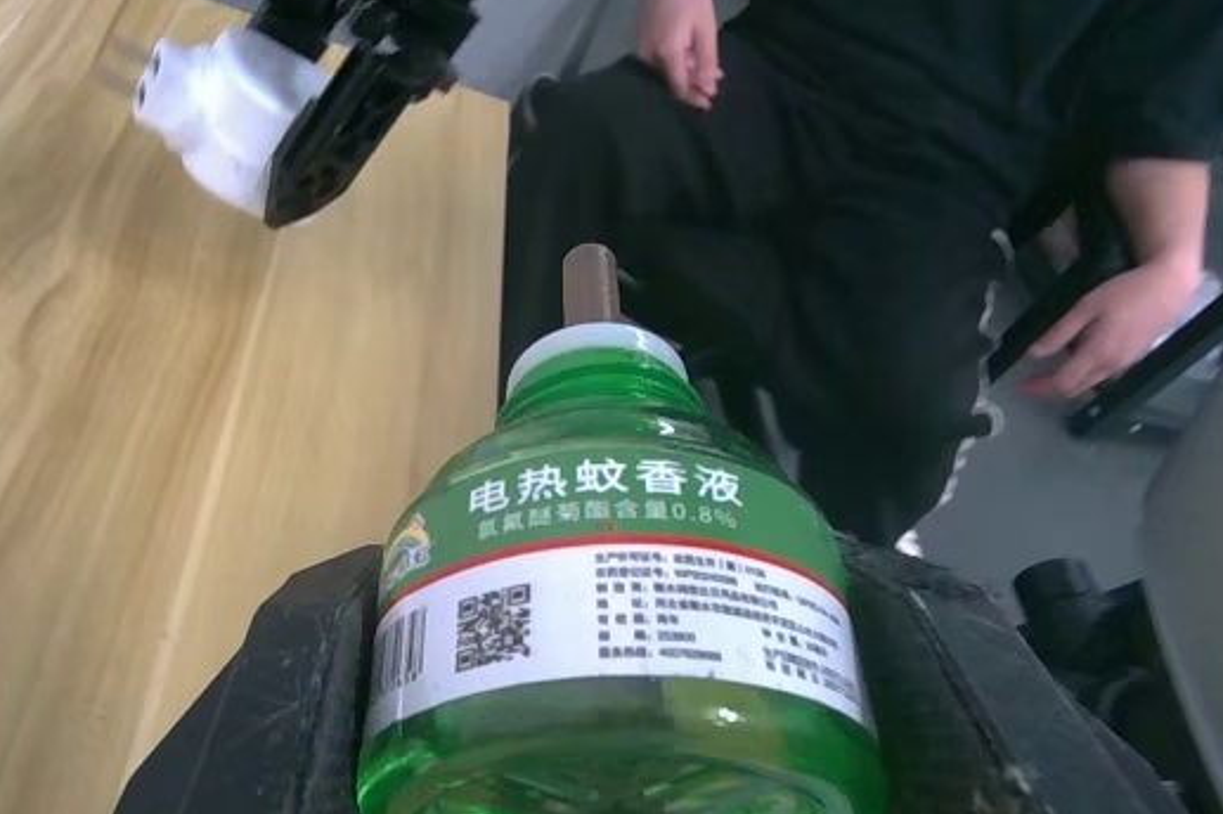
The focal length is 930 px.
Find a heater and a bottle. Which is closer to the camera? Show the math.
Heater: at (214, 105), depth: about 29.6 cm
Bottle: at (618, 637), depth: about 6.3 cm
Compare the depths: 6.3 < 29.6
Answer: bottle
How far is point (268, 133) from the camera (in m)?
0.30
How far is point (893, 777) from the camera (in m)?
0.07
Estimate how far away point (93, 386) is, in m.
0.32
